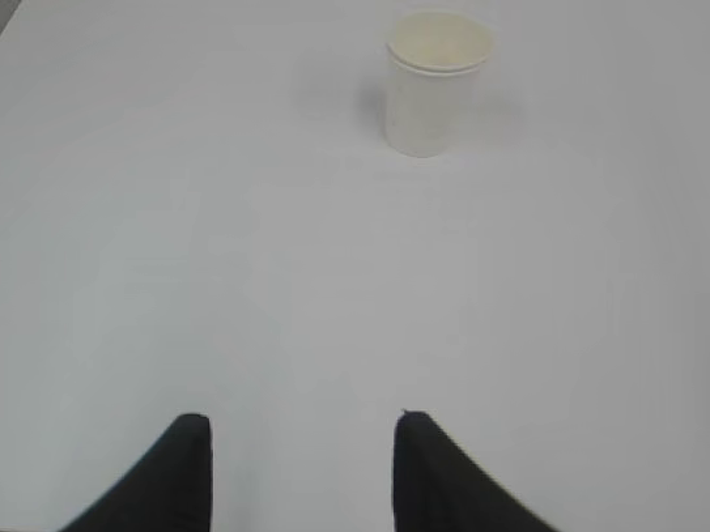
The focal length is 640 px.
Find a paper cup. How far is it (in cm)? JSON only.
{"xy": [438, 51], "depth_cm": 47.4}
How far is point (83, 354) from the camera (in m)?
0.383
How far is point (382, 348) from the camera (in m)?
0.390
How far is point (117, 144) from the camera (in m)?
0.491
